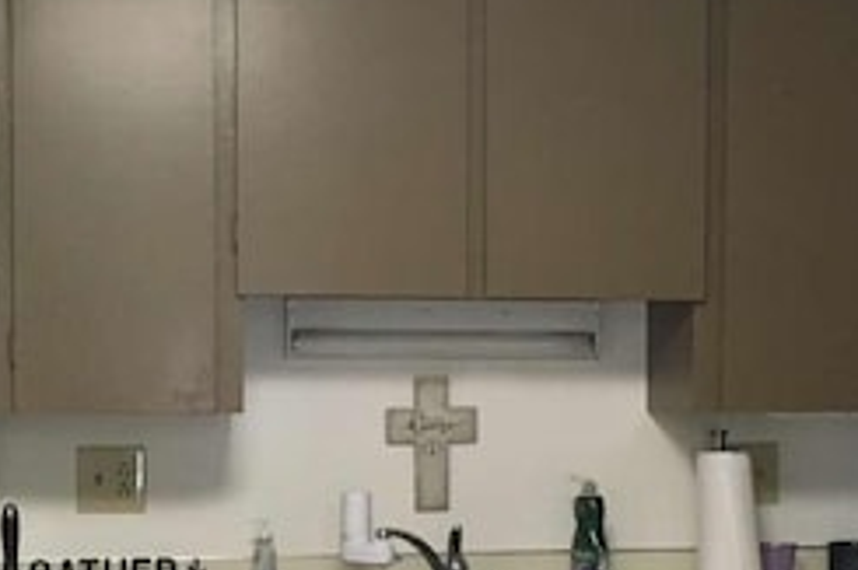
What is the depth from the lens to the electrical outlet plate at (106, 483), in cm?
332.8
